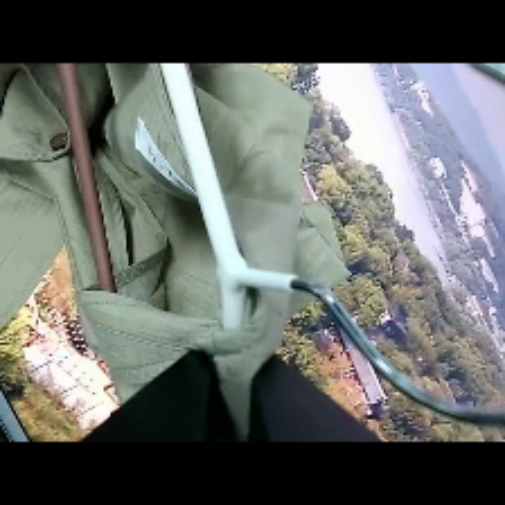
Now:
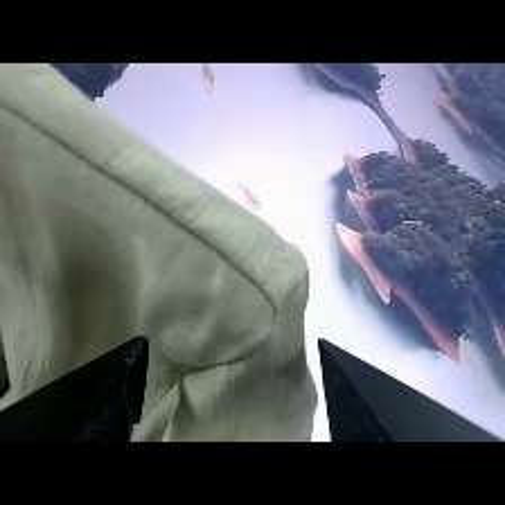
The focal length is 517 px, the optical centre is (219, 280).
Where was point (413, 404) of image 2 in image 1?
on the gripper
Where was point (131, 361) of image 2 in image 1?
on the gripper
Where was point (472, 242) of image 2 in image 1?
out of view
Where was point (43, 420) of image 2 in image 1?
on the gripper
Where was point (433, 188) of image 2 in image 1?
out of view
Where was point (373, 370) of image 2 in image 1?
on the gripper
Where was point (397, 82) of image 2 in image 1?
out of view
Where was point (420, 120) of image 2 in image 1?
out of view
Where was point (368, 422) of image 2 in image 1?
on the gripper
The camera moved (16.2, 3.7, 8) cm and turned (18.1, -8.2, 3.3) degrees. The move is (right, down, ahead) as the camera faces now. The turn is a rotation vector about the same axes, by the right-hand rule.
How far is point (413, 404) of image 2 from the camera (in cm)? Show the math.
Match in image 1: it moves with the camera, so can't triangulate
Estimated depth ≈ 14.3 cm
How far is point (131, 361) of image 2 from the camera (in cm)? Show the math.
Match in image 1: it moves with the camera, so can't triangulate
Estimated depth ≈ 17.2 cm
